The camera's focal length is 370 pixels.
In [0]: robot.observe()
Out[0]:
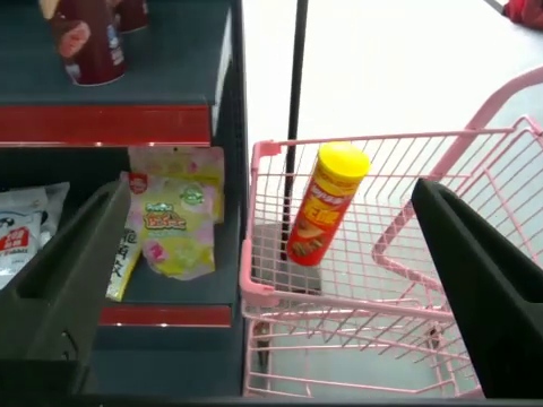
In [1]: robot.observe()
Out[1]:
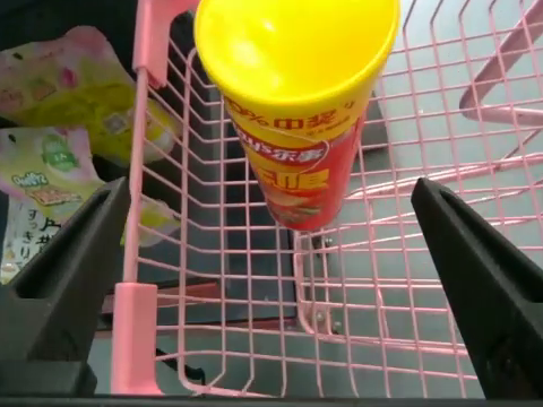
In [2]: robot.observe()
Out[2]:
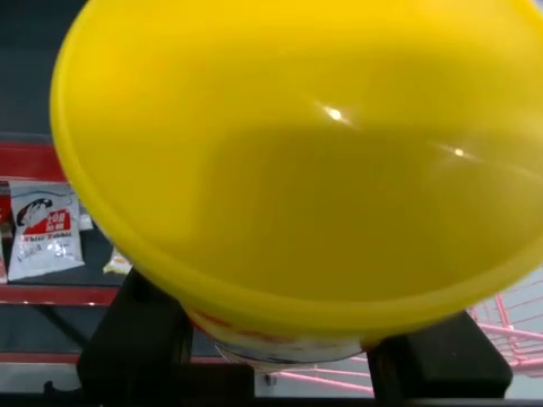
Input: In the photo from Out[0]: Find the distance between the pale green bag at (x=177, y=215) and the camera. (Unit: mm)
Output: 608 millimetres
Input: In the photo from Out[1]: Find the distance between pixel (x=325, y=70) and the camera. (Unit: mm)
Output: 121 millimetres
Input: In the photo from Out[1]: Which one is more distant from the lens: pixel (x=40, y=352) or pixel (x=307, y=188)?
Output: pixel (x=307, y=188)
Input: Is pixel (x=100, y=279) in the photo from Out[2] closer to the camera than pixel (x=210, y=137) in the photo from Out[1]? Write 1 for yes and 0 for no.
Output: 0
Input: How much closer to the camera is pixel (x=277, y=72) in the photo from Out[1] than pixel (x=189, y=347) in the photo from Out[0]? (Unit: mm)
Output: 861 millimetres
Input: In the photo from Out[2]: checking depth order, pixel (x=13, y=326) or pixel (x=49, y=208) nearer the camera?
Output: pixel (x=49, y=208)
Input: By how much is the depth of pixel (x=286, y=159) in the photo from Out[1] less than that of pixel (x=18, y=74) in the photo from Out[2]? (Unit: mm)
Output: 212 millimetres
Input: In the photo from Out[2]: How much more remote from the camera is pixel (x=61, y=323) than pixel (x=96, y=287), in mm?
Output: 298 millimetres
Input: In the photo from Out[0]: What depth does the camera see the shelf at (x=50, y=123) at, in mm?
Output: 357 millimetres
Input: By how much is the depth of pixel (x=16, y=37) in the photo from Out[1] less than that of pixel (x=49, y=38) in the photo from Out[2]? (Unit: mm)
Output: 116 millimetres
